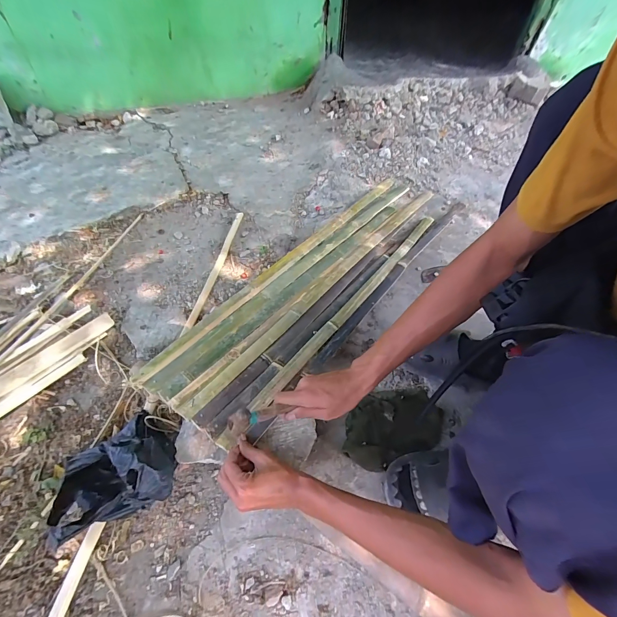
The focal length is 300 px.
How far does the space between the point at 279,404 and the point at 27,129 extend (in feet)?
7.01

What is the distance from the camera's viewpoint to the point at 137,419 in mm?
573

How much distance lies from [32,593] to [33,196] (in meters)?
1.39

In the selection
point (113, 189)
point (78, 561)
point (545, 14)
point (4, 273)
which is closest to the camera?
point (78, 561)

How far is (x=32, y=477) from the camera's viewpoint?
0.52 m

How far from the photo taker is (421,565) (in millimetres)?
324

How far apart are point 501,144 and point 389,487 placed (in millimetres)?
1432

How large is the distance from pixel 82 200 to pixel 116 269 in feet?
1.62

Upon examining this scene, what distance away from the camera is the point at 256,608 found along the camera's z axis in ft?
1.45

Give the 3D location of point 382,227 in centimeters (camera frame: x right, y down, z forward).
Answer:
(22.1, -24.6, 95.5)

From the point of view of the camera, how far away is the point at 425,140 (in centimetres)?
128.1

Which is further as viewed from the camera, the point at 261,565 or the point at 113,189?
the point at 113,189

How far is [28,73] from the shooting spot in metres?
1.66

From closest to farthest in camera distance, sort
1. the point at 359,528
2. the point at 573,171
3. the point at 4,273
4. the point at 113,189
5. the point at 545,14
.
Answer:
the point at 573,171, the point at 359,528, the point at 4,273, the point at 113,189, the point at 545,14

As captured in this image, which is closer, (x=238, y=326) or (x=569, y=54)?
(x=238, y=326)

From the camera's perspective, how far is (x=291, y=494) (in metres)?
0.44

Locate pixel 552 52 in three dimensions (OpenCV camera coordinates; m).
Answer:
(1.220, -1.281, 1.644)

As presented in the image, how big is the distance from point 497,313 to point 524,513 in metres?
0.26

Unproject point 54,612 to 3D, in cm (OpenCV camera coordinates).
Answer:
(-37.6, 45.0, 41.5)

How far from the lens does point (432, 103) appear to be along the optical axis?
149.1cm

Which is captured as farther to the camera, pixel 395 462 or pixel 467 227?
pixel 467 227

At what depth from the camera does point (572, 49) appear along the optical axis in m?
1.64

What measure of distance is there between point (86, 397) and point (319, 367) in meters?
0.51
